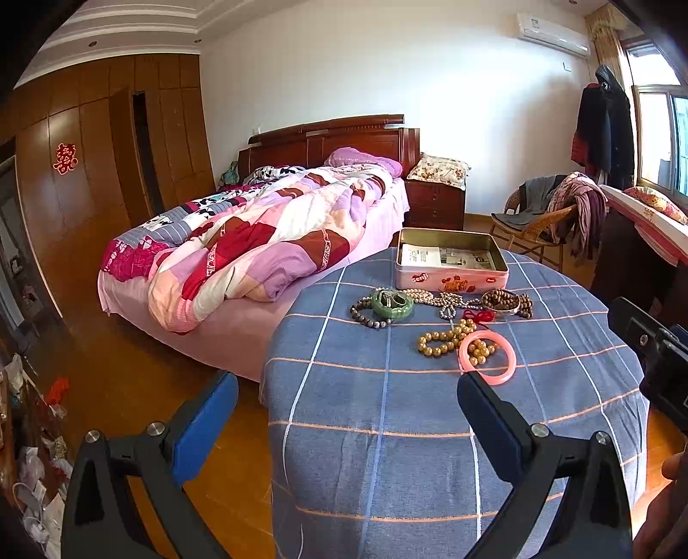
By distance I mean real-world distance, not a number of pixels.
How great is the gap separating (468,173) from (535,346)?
245.6 cm

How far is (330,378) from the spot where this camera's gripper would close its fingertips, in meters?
0.181

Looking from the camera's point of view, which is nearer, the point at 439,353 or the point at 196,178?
the point at 439,353

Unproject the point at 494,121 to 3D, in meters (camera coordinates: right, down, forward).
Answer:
(1.398, -1.652, 1.809)

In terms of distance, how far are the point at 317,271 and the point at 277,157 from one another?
7.786ft

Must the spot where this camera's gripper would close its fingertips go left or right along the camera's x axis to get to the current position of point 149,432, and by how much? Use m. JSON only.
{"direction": "left", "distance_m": 0.062}

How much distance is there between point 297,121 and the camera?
2.430 meters

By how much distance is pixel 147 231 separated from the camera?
1.202 m

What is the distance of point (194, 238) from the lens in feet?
3.330

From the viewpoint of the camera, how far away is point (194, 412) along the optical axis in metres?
0.073

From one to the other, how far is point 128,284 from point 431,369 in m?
1.447

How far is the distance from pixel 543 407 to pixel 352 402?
0.224m

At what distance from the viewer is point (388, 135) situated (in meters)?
2.098

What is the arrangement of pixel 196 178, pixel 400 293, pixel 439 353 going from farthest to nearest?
pixel 196 178, pixel 400 293, pixel 439 353

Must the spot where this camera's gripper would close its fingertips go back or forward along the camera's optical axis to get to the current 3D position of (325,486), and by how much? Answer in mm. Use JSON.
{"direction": "forward", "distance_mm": 57}

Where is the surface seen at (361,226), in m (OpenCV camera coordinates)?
(0.062, -0.289, 1.072)

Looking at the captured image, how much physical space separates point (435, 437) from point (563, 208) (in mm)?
1297

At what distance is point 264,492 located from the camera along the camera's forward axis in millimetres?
683

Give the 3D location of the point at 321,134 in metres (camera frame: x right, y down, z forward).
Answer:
(-0.259, -1.637, 2.318)

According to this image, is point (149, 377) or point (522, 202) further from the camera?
point (522, 202)

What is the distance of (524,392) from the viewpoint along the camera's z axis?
0.247 metres

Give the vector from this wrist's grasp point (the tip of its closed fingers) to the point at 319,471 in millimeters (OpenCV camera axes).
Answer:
(-24, 124, 71)

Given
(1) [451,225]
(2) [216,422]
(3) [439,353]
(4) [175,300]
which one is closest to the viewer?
(2) [216,422]

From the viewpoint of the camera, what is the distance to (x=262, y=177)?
2.261m

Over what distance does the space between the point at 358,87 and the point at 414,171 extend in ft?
3.625

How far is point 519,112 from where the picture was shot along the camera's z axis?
5.401 ft
